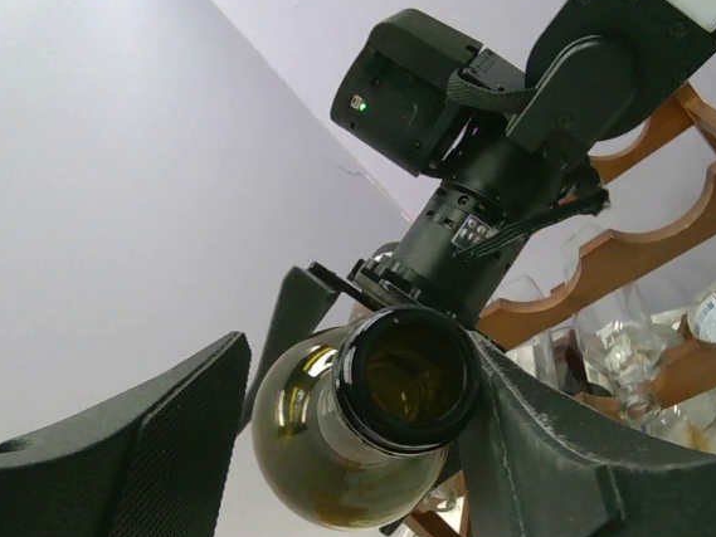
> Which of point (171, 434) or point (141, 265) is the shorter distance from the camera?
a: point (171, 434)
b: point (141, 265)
a
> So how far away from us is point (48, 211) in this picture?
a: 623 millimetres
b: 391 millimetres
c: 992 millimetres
a
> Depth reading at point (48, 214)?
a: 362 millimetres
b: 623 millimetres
b
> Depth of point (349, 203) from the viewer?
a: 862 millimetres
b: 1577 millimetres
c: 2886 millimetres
a
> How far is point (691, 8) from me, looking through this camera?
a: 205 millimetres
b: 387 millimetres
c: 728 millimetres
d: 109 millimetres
a
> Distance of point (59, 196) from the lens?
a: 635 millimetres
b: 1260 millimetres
a
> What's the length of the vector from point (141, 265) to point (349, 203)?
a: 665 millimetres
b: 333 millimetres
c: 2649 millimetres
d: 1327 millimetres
b
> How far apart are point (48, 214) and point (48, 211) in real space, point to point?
3 millimetres
